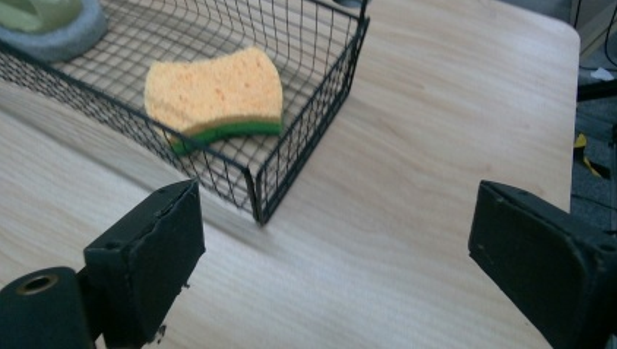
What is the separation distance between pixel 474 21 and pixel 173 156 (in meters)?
0.343

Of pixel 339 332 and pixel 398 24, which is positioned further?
pixel 398 24

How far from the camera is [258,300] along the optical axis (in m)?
0.196

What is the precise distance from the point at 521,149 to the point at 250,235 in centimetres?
23.3

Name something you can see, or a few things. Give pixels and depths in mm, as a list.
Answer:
- orange sponge [214, 89]: 237 mm

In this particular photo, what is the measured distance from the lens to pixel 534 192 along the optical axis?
0.247 m

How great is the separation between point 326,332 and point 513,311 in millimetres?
122

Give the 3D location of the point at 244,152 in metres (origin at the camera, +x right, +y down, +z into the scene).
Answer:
(-0.049, -0.017, 0.245)

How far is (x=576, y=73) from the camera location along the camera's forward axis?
318 mm

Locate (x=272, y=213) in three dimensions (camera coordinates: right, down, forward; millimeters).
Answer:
(-25, 28, 223)

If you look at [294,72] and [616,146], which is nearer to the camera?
[294,72]

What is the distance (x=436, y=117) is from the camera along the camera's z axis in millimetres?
276

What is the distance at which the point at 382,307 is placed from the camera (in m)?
0.198

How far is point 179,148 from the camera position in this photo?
8.99 inches

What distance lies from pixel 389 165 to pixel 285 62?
13.7 centimetres

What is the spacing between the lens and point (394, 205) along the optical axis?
233 mm

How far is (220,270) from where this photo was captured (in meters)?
0.203

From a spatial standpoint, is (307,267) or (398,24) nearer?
(307,267)
